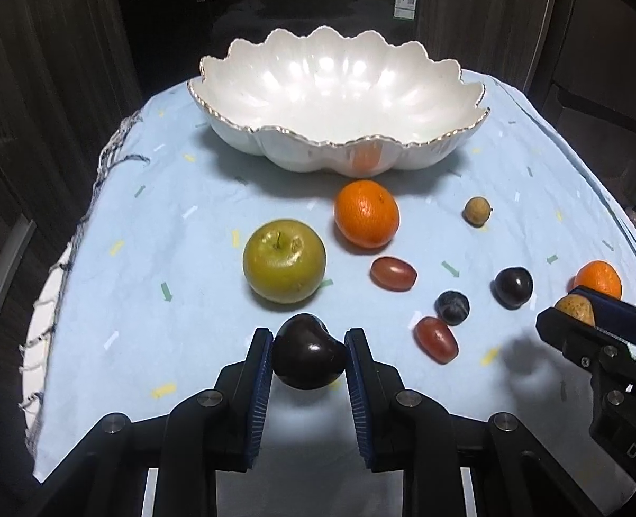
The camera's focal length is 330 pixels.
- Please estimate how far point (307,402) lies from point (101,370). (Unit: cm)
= 13
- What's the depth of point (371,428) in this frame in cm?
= 7
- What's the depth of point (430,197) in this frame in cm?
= 25
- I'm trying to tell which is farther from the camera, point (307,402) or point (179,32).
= point (179,32)
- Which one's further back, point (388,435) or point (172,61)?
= point (172,61)
